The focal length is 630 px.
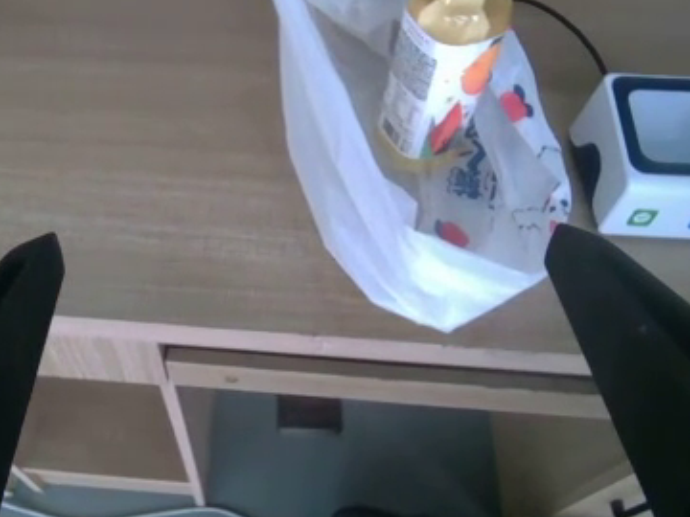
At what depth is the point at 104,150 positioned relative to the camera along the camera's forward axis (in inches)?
19.20

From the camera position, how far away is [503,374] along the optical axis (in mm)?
536

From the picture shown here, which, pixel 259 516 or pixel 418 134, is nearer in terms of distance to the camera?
pixel 418 134

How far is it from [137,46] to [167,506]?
732mm

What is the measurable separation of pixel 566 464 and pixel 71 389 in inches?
28.26

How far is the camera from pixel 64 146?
1.588 feet

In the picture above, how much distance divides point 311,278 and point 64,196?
7.79 inches

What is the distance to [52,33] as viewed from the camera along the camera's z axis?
559mm

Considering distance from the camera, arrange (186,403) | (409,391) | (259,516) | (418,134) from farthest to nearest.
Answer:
(259,516) → (186,403) → (409,391) → (418,134)

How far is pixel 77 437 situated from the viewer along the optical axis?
2.973 feet

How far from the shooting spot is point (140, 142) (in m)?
0.50

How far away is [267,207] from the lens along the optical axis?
0.48 metres

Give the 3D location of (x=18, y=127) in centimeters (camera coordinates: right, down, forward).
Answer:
(-26.8, -10.9, 48.9)

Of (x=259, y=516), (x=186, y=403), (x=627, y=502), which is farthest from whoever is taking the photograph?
(x=259, y=516)

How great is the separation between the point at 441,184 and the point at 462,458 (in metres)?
0.73

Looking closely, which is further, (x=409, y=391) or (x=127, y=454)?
(x=127, y=454)

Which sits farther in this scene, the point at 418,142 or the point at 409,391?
the point at 409,391

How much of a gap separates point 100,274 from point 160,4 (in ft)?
1.03

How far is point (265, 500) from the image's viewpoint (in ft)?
3.32

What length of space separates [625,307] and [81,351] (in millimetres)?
446

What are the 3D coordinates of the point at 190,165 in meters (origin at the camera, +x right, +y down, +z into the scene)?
(-0.123, -0.073, 0.492)

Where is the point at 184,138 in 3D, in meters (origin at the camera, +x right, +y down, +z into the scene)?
(-0.132, -0.097, 0.507)

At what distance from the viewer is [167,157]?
0.49m
